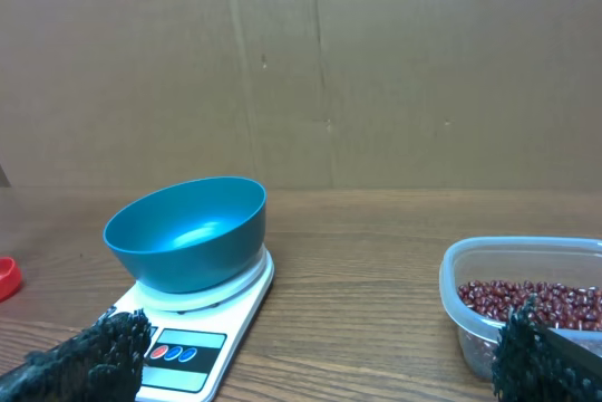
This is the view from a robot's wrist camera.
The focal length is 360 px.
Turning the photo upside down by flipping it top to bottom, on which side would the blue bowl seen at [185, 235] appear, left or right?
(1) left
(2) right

1

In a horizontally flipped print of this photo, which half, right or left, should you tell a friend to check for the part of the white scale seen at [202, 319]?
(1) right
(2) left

1

